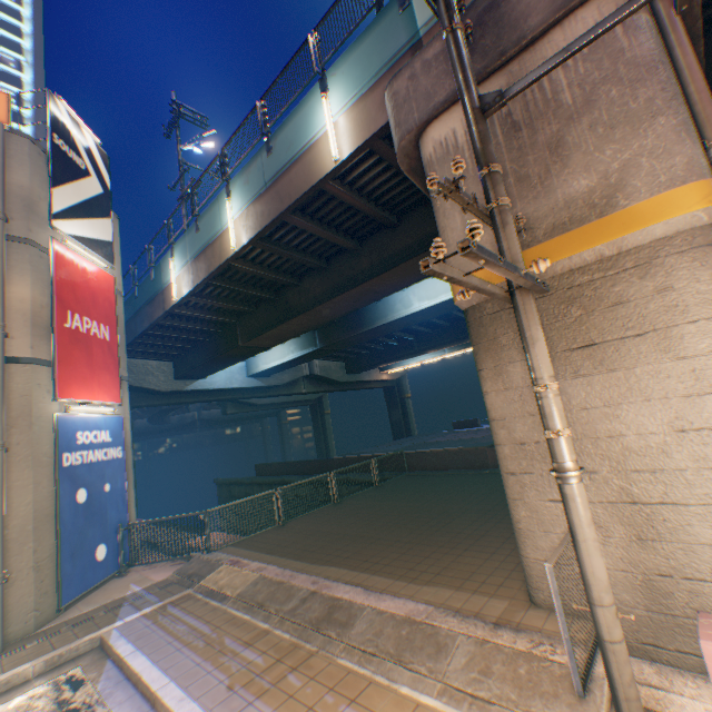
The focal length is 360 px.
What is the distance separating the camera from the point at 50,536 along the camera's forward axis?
26.3 feet

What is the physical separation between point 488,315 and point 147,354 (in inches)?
931

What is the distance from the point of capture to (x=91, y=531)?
9172 mm

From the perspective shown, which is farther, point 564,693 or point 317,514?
point 317,514

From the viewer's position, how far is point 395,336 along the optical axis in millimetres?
30453

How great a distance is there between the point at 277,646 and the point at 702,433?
6301 mm

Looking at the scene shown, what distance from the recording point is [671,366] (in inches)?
160

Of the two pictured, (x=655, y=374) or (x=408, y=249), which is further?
(x=408, y=249)

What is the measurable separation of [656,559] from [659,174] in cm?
446

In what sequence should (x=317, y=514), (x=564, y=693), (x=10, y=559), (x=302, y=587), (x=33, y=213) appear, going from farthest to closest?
(x=317, y=514), (x=33, y=213), (x=10, y=559), (x=302, y=587), (x=564, y=693)

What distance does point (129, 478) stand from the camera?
11172 millimetres

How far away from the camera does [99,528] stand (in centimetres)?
945

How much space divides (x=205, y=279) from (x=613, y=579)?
14.1 m

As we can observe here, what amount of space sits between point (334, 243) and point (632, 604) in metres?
11.3

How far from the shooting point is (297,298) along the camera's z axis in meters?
15.3

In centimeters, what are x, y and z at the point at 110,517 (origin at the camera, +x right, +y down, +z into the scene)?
(-685, 452, 994)

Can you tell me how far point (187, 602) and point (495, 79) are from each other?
439 inches

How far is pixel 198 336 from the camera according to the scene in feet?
67.4

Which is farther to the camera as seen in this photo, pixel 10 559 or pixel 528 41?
pixel 10 559

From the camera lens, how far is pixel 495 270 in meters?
2.76

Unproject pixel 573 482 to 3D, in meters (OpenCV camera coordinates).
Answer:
(1.93, 1.12, 3.15)

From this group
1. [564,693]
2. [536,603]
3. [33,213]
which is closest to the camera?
[564,693]

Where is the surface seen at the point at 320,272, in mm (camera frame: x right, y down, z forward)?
(-1409, -3377, 14312)
